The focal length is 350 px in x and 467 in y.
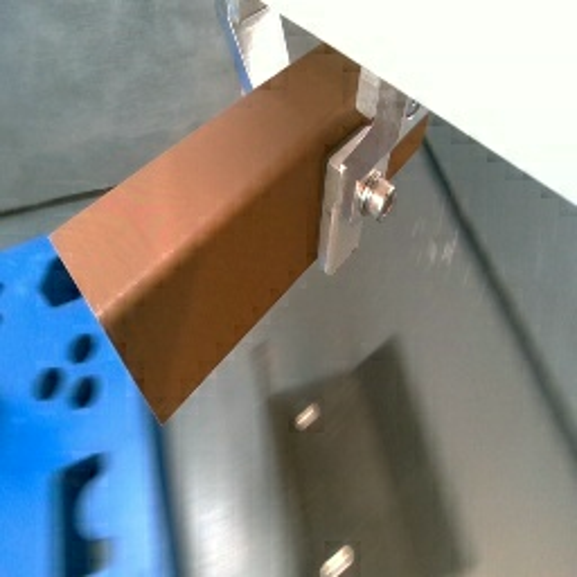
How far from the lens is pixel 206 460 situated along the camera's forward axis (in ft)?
0.88

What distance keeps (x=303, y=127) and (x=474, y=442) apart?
0.24 metres

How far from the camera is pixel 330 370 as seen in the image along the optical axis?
0.29 metres

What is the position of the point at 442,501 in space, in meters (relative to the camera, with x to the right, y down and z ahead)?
(0.116, 0.113, 0.251)

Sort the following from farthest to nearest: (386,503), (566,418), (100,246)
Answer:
(566,418)
(386,503)
(100,246)

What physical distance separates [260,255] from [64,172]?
0.35 m

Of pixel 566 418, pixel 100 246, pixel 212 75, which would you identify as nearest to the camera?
pixel 100 246

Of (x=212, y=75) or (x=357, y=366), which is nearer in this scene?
(x=357, y=366)

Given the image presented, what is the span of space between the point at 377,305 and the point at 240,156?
0.24m

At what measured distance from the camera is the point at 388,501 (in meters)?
0.24

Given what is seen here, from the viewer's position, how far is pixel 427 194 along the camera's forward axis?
1.231 feet

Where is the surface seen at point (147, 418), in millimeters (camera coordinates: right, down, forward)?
(-89, 63, 234)

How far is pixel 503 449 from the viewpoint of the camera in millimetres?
265

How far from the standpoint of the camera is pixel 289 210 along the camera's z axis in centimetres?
11.6

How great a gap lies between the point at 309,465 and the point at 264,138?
0.20 meters

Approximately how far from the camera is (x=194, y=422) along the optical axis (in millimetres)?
279

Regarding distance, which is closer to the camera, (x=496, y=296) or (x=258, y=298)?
(x=258, y=298)

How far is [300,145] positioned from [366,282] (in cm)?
23.4

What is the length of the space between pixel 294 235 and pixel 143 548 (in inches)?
6.62

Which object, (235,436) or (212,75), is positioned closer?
(235,436)

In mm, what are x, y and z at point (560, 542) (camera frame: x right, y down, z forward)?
(190, 129, 239)

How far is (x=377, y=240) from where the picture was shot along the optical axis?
35.1 centimetres

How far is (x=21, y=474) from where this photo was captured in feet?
0.71
